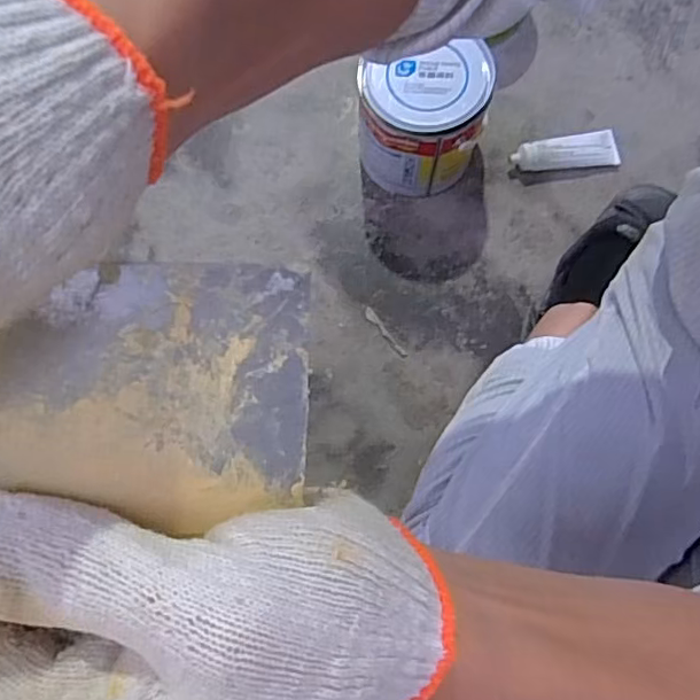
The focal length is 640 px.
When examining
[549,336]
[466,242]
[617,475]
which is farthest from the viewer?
[466,242]

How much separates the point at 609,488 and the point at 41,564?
1.467 ft

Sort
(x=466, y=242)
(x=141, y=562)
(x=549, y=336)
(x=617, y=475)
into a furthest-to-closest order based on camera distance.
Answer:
(x=466, y=242) > (x=549, y=336) > (x=617, y=475) > (x=141, y=562)

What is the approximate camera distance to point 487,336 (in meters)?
0.841

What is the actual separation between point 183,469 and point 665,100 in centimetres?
96.8

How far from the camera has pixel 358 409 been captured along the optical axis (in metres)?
0.827

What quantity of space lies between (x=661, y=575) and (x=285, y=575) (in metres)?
0.495

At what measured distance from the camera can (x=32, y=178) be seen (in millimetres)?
115

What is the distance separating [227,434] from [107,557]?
4.3 centimetres

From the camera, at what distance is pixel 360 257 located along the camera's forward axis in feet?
2.855

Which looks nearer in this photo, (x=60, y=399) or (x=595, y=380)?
(x=60, y=399)

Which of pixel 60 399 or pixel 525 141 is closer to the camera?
pixel 60 399

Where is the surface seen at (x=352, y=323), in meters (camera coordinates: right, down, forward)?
(0.004, -0.036, 0.848)

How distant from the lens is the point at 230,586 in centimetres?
14.2

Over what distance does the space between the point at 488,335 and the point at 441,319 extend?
0.210 feet

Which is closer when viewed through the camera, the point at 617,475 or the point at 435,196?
the point at 617,475

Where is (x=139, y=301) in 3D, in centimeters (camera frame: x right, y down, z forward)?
(-5.1, -1.2, 15.6)

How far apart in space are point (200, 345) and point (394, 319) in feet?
2.271

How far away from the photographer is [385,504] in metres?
0.806

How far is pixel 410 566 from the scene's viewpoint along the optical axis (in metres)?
0.181

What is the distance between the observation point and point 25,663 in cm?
14.5

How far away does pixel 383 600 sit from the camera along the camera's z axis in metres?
0.164

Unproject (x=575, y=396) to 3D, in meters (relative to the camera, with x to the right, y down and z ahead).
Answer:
(0.182, 0.037, 0.522)
